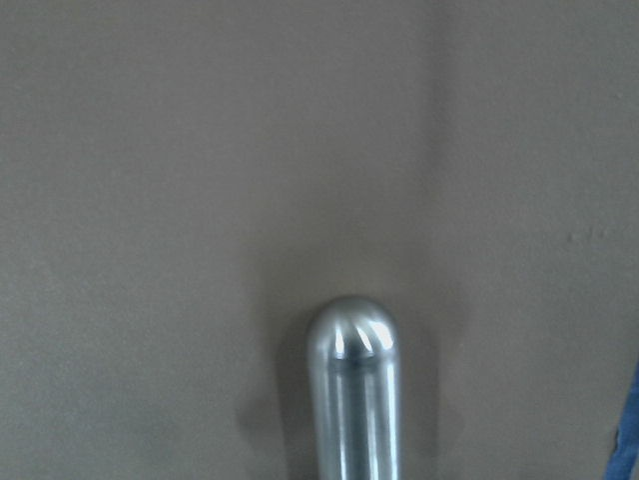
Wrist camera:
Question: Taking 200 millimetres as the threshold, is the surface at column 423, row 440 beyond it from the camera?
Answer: No

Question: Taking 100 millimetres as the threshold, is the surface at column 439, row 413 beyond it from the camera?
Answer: Yes

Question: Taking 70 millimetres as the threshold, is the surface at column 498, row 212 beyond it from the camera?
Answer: Yes

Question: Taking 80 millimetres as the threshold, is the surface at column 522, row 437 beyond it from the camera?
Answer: Yes

